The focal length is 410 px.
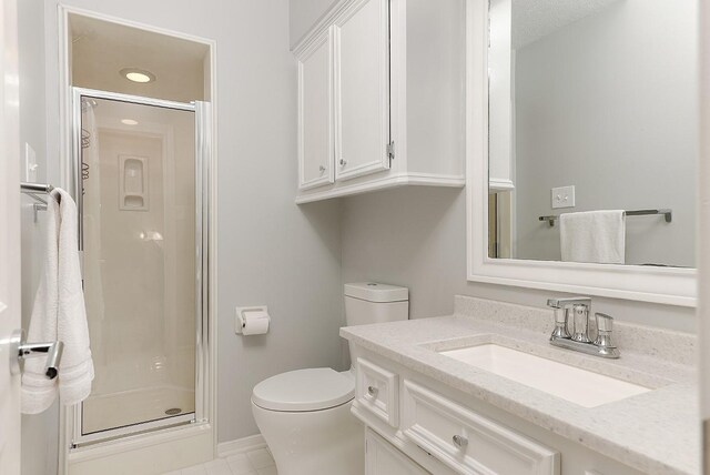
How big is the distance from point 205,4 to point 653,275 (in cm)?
229

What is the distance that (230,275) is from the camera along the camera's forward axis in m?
2.16

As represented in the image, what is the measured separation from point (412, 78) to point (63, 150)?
156cm

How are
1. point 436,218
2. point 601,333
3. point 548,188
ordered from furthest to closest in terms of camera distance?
point 436,218 > point 548,188 > point 601,333

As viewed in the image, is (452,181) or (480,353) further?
(452,181)

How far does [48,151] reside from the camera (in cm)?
176

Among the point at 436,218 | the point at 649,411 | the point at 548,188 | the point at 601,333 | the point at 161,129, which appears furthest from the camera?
the point at 161,129

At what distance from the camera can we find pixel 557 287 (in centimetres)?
124

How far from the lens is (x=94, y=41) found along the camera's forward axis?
2.12 meters

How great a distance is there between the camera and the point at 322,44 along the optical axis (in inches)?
77.9

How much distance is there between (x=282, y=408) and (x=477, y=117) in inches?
52.8

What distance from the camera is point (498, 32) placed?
56.9 inches

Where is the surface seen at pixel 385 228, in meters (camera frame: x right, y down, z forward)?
(0.15, -0.05, 2.06)

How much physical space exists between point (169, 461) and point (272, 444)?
2.33 feet

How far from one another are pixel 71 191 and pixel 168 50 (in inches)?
36.4

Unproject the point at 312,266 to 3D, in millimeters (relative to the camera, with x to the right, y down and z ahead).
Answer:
(-253, 174, 2410)

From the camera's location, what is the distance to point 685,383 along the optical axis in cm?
85

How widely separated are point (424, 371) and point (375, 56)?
46.8 inches

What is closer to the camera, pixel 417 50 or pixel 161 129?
pixel 417 50

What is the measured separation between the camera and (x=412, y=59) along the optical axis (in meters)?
1.46

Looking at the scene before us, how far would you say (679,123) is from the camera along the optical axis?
3.32 feet

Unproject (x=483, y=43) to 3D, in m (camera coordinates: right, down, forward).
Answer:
(0.47, -0.70, 1.48)

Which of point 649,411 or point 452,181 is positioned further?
point 452,181
